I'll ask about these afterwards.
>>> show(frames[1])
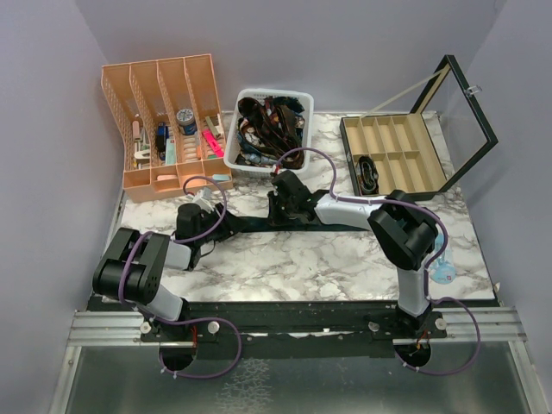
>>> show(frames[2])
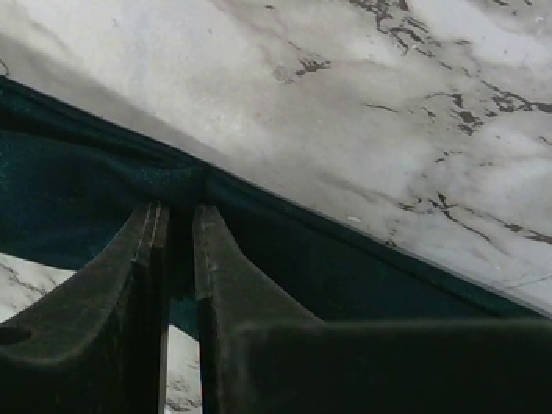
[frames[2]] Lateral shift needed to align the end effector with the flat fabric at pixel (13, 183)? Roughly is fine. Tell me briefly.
Probably 39 mm left.
